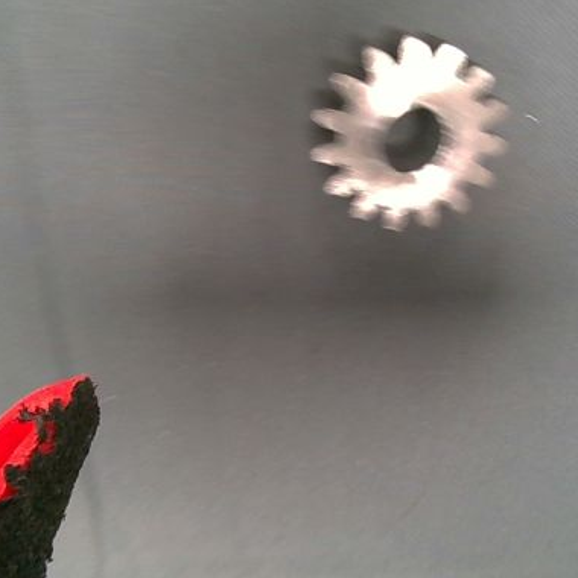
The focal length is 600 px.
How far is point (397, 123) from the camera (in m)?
0.13
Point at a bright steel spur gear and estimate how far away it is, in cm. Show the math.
Pixel: (426, 79)
Endpoints: (349, 195), (471, 66)
Span in the image = √((471 - 349)² + (195 - 66)²) = 178 px
Real span ≈ 3.8 cm
Depth = focal length × real span / span in the image = 600 × 3.8 / 178 = 12.8 cm
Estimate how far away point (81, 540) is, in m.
0.22
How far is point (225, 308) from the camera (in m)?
0.17
